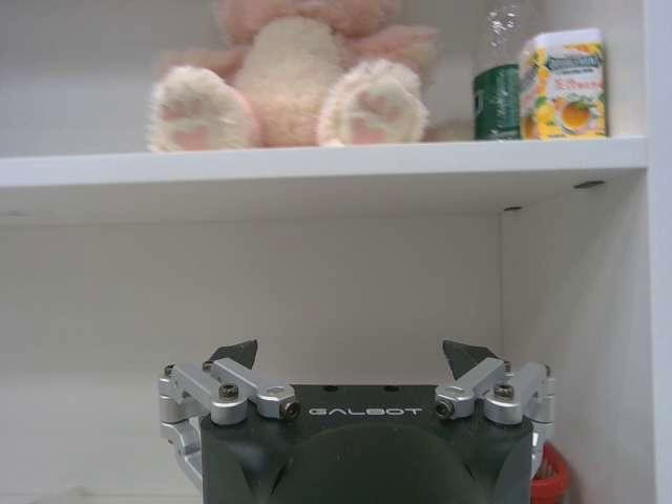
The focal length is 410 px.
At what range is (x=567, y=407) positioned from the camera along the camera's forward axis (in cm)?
32.6

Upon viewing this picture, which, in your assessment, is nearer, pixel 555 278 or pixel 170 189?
pixel 170 189

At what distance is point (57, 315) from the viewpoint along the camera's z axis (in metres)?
0.498

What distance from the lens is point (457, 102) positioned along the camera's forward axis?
1.532ft

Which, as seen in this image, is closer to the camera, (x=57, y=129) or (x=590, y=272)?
(x=590, y=272)

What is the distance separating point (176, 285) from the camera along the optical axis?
0.490 metres

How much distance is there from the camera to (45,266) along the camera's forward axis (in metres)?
0.499

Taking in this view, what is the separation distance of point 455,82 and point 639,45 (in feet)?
0.803

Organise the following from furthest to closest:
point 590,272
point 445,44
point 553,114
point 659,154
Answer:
point 445,44
point 590,272
point 553,114
point 659,154

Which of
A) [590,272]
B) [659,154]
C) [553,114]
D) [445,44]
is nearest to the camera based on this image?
[659,154]

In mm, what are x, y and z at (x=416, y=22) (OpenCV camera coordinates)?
(99, -270, 472)

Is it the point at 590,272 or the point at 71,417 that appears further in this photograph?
the point at 71,417

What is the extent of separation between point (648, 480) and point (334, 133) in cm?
28.0

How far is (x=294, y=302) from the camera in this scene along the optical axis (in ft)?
1.580

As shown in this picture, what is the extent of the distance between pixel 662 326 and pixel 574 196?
0.378 feet

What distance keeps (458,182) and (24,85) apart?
0.540m

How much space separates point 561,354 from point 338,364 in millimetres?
235

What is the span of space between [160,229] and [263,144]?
0.733 ft

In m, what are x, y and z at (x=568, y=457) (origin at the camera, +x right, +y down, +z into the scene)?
(0.191, 0.162, 0.326)

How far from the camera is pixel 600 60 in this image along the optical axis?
26.2cm

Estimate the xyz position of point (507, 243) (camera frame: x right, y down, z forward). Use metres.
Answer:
(0.194, -0.013, 0.448)

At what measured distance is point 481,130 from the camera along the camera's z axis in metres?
0.342

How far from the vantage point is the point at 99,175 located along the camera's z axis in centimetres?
24.6
